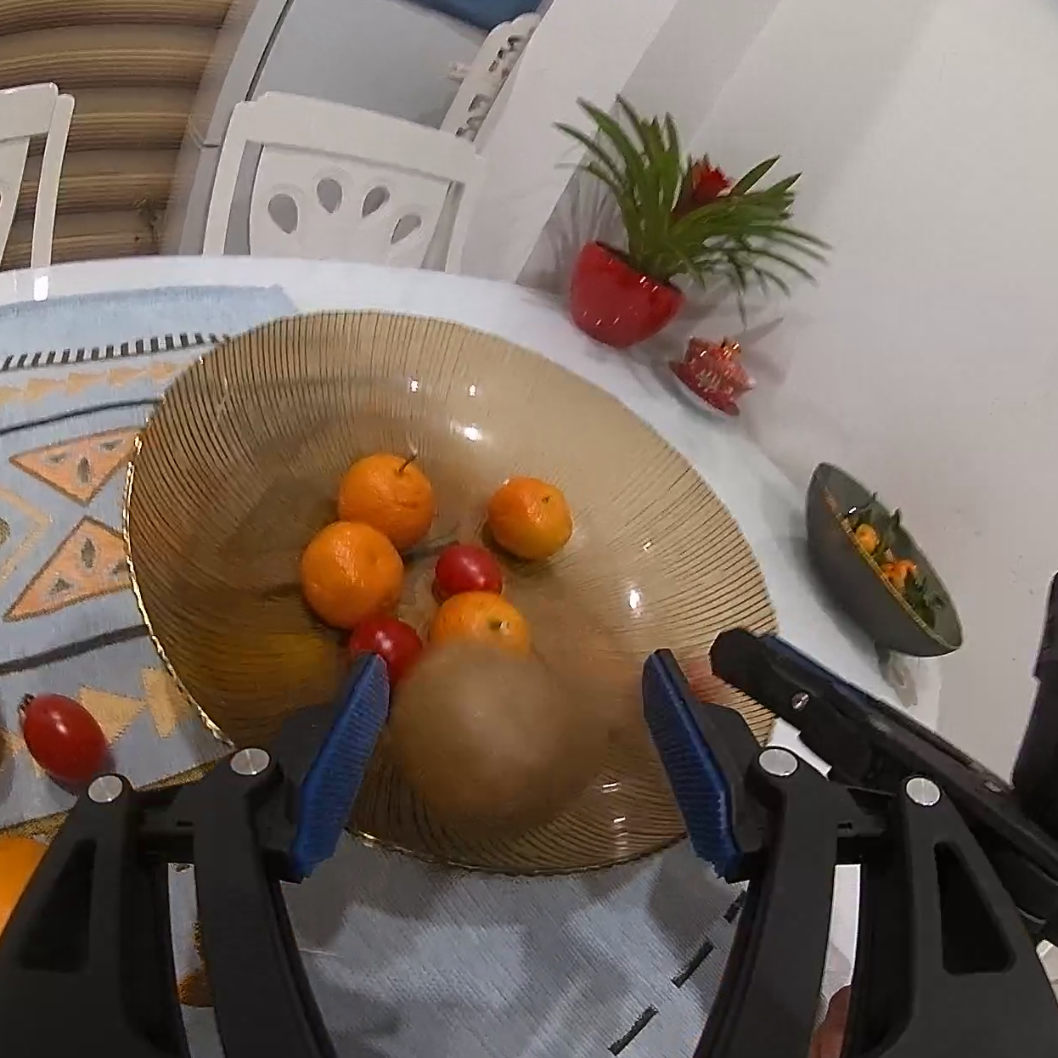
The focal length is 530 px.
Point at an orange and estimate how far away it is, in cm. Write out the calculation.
Position in the image: (350, 565)
Edge pixels: (330, 525), (369, 615)
Span in pixels = sqrt((369 - 330)^2 + (615 - 525)^2) = 98 px
True span: about 3.8 cm
Depth = focal length * true span / span in pixels = 530 * 3.8 / 98 = 20.6 cm
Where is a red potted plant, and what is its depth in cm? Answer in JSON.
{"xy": [689, 220], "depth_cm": 52.0}
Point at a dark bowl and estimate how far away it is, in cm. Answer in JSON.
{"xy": [859, 588], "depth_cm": 41.5}
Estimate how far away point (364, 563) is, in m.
0.20
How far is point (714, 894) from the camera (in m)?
0.18
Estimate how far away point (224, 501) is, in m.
0.20
